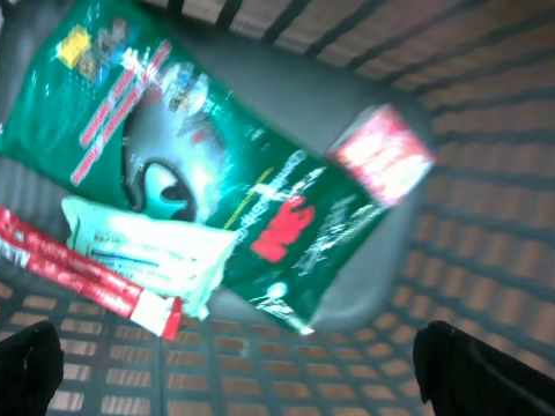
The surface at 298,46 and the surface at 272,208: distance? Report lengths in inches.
About 4.9 in.

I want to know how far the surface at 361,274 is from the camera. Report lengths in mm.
About 359 mm.

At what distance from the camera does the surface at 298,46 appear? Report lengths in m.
About 0.284 m.

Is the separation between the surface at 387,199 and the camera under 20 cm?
No.

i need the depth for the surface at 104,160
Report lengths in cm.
About 25.2 cm.

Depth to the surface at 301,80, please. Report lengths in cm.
About 30.8 cm.

